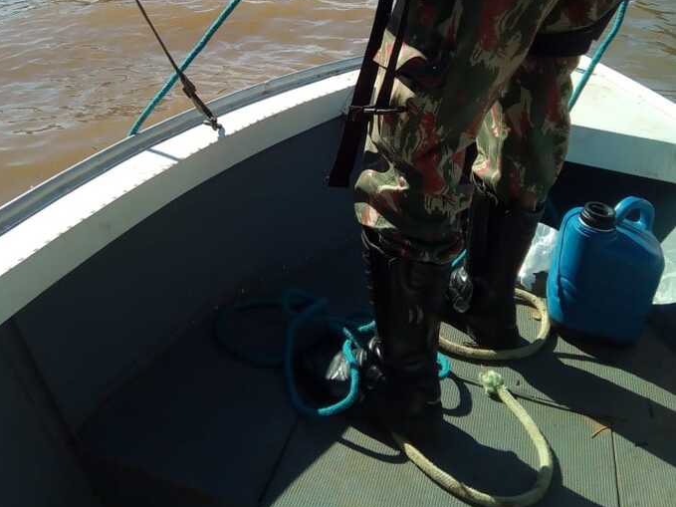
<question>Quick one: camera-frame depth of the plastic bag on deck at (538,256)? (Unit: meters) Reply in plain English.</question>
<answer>Roughly 2.61 metres from the viewpoint.</answer>
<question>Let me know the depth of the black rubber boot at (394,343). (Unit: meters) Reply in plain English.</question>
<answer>The depth is 2.05 metres.</answer>
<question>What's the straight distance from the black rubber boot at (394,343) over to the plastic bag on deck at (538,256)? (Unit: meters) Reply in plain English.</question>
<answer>That's roughly 0.69 metres.</answer>
